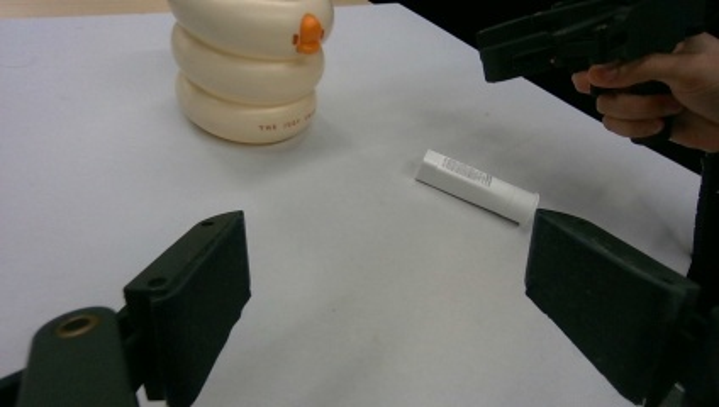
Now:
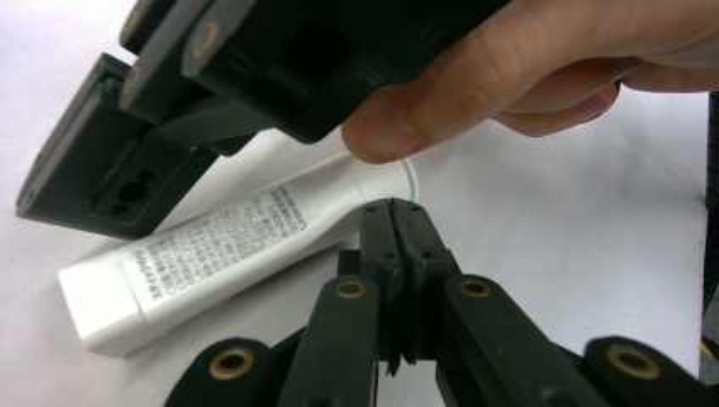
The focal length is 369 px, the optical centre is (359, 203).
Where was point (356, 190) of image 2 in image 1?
[518, 197]
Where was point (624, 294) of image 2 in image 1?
hidden
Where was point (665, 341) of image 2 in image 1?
hidden
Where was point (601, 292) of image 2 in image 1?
hidden
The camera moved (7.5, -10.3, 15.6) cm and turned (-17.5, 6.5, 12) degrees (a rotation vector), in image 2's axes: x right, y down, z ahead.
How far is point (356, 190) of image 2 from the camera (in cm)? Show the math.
Match in image 1: (518, 197)
Lens distortion: small
With the camera's turn undone = (518, 197) rotated by (17.5, -6.5, -12) degrees = (462, 53)
Disparity in y = 53 − 190 = -137 px
Pixels from centre = 53 − 203 = -150 px
Depth = (focal length × move down − pixels from centre × move ahead) ÷ disparity = (369 × (-10.3) − (-150) × 15.6) ÷ (-137) = (-3800.7 − (-2340)) ÷ (-137) = -1460.7 ÷ (-137) = 10.7 cm
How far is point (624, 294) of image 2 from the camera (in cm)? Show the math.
Match in image 1: hidden, so can't triangulate
Depth ≈ 13.8 cm
